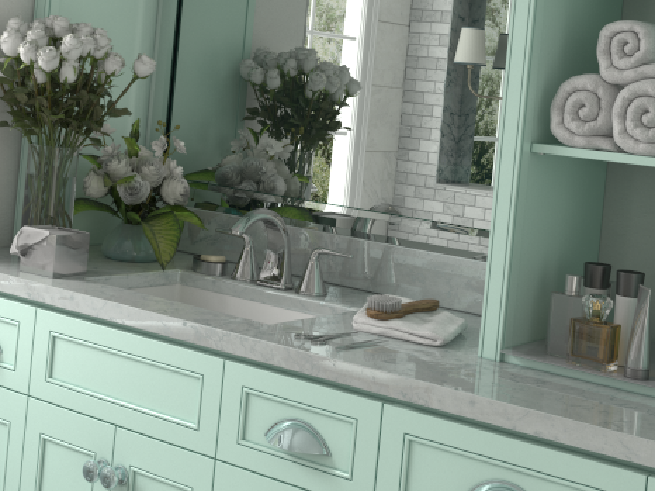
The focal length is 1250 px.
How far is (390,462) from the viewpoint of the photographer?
243 cm

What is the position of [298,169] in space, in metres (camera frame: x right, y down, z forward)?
(-0.08, -0.21, 3.44)

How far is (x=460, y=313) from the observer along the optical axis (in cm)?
312

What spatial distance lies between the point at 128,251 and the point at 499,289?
1.22 meters

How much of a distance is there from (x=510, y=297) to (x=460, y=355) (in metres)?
0.16

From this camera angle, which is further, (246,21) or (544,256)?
(246,21)

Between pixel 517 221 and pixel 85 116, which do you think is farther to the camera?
pixel 85 116

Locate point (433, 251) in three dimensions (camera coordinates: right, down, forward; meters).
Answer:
(0.27, 0.01, 3.18)

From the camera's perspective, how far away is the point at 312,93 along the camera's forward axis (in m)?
3.40

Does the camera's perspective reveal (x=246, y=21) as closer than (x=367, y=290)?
No

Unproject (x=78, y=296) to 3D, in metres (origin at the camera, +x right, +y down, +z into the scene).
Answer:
(-0.57, 0.11, 2.92)

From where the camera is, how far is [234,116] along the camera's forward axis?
3.57 m

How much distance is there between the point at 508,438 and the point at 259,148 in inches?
58.4

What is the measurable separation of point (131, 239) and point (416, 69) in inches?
35.8

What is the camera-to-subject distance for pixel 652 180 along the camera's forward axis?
9.29 ft

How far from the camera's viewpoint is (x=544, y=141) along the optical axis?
262 cm

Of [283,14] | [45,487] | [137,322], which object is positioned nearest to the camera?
[137,322]

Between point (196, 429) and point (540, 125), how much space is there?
3.21 ft

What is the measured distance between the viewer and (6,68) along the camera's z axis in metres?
3.19

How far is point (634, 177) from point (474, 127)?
1.44 feet

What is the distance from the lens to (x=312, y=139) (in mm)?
3406

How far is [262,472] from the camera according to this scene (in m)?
2.62

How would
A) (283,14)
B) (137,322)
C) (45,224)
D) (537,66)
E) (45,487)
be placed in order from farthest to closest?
(283,14)
(45,224)
(45,487)
(137,322)
(537,66)
